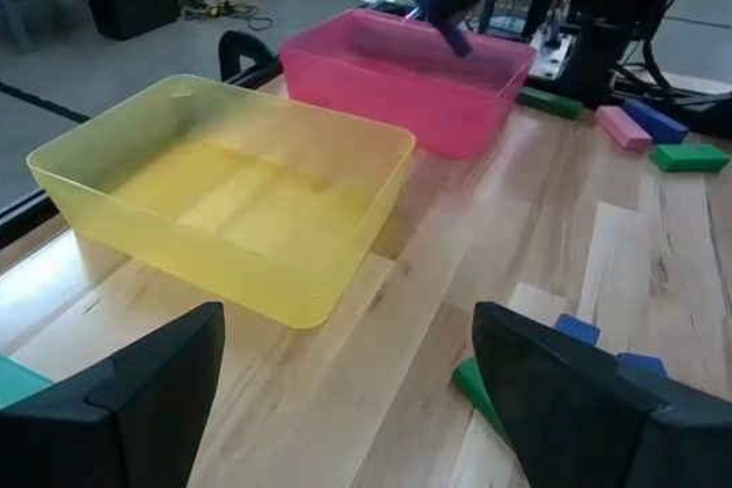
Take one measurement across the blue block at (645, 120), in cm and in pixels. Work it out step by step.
Real size ≈ 7.1 cm
Endpoints: (624, 109), (682, 141)
Apparent size = √((682 - 624)² + (141 - 109)²) = 66 px
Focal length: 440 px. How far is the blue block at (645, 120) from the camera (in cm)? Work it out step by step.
Depth = focal length · real size / apparent size = 440 · 7.1 / 66 = 47.3 cm
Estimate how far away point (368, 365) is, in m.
0.282
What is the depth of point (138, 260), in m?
0.344
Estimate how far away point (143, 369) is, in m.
0.070
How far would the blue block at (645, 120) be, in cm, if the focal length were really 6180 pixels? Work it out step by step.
Depth = focal length · real size / apparent size = 6180 · 7.1 / 66 = 664.8 cm
